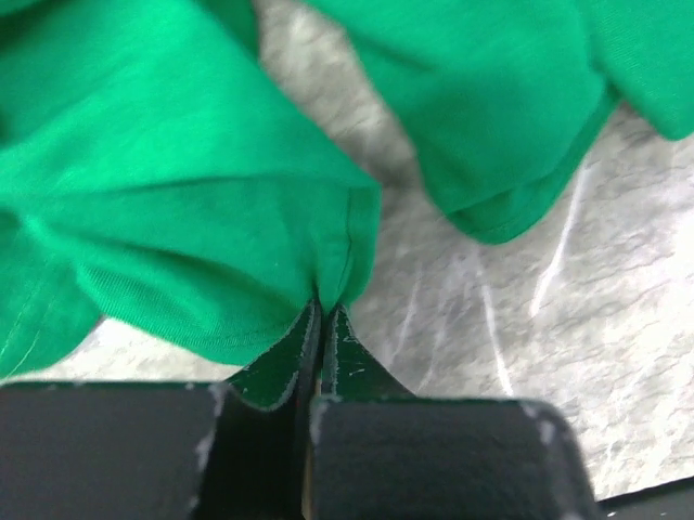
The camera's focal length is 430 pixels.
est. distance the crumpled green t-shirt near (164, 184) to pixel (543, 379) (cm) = 16.0
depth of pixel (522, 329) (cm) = 16.6
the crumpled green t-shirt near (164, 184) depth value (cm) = 12.5
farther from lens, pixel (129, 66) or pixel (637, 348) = pixel (637, 348)
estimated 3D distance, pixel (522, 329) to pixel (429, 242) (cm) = 5.4
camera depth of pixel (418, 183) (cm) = 14.5
